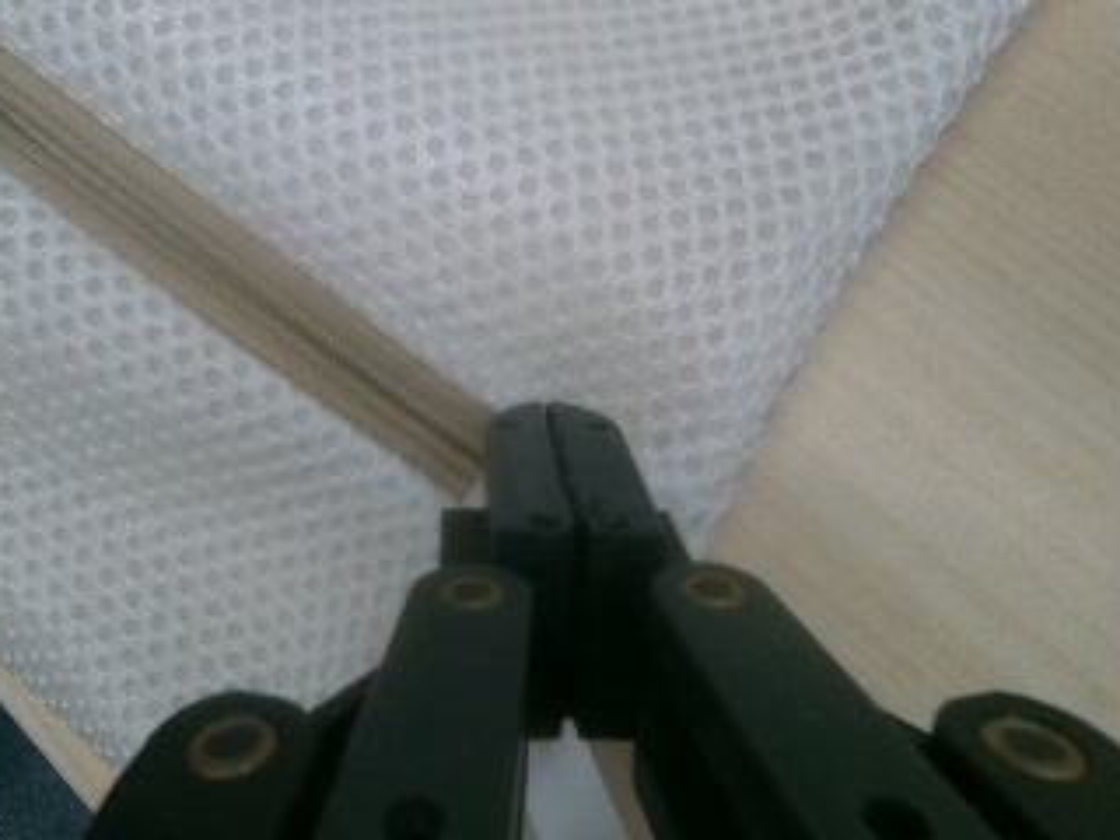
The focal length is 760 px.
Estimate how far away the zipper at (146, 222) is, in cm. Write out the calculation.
Physical size: about 1.2 cm
Opposite edges: (123, 254), (177, 181)
Size in the image = sqrt((177 - 123)^2 + (254 - 181)^2) = 91 px
Depth = focal length * physical size / size in the image = 760 * 1.2 / 91 = 10.0 cm
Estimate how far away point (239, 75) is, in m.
0.100
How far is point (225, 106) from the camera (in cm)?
10.0
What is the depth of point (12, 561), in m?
0.099
